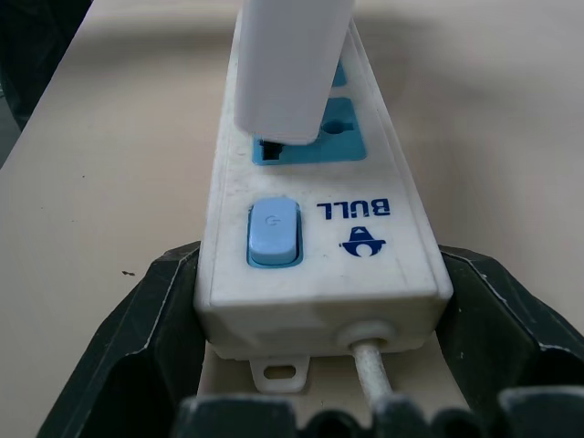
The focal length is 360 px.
- the blue switch @ column 272, row 244 width estimate (cm): 1
- distance from the power strip @ column 368, row 278 to the blue switch @ column 272, row 244 (cm): 2
- the power strip @ column 368, row 278 depth (from camera) (cm): 7
